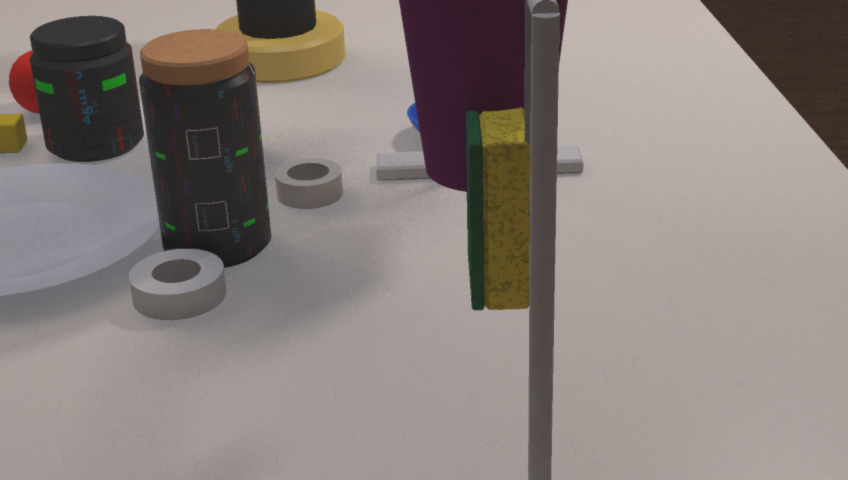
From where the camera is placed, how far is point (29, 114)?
114.2 centimetres

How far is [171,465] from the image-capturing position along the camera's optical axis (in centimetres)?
68.7

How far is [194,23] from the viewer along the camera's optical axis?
4.453 feet

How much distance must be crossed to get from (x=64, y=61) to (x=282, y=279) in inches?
11.27

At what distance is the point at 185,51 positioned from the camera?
0.827 m

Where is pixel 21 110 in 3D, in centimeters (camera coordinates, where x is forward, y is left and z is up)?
(115.2, 36.1, 11.6)

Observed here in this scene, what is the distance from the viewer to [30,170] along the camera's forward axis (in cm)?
99.8

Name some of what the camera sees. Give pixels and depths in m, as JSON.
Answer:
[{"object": "jar", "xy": [86, 88], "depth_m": 1.011}]

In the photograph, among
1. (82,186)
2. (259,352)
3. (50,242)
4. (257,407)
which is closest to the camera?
(257,407)

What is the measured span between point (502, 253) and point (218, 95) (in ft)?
0.994

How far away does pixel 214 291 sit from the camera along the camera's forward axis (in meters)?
0.828

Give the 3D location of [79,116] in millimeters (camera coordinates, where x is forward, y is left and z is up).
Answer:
(1021, 274, 98)

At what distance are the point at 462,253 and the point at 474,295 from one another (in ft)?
0.959

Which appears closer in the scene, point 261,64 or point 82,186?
point 82,186

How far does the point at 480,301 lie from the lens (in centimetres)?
59.7

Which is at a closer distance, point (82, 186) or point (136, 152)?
point (82, 186)

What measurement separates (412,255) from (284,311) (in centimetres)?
10.8

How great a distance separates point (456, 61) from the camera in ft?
1.908
